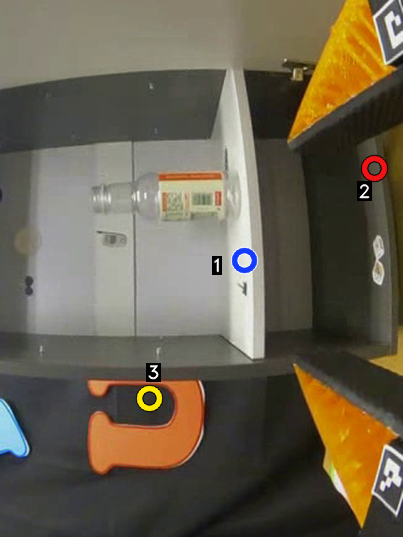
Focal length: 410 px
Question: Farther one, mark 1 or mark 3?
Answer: Mark 3.

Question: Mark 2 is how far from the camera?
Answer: 411 mm.

